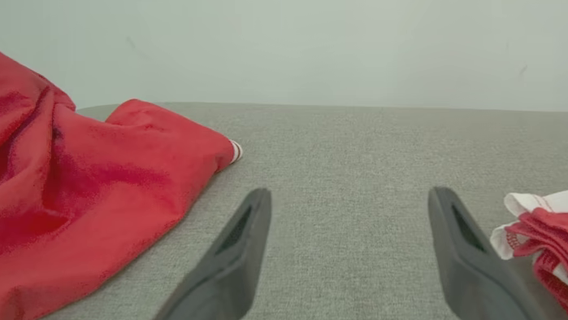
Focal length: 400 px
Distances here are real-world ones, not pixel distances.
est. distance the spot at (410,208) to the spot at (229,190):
0.125 meters
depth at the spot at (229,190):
0.288 meters
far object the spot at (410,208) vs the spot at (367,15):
the spot at (367,15)
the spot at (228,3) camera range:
0.551 meters
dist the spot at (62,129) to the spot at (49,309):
0.126 meters
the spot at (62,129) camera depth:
0.288 meters
